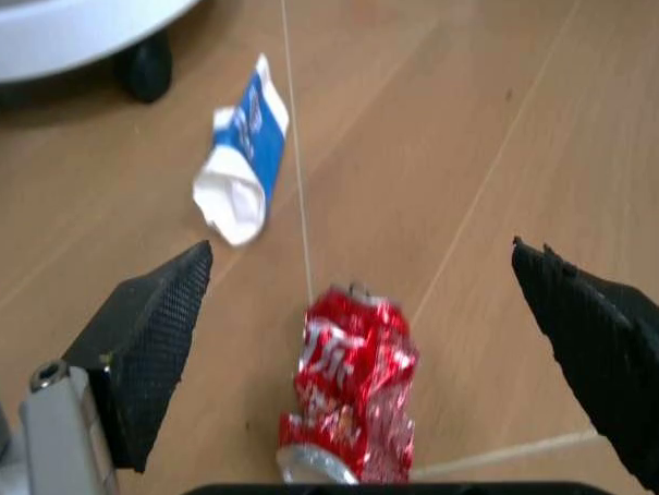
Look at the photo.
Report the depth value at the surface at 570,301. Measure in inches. 3.7 in
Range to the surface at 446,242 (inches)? 11.7 in
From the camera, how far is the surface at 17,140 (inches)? 16.1 in
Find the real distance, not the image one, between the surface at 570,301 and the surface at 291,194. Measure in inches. 10.5 in
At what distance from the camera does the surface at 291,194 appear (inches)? 13.2 in
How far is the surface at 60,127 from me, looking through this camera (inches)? 16.3 in
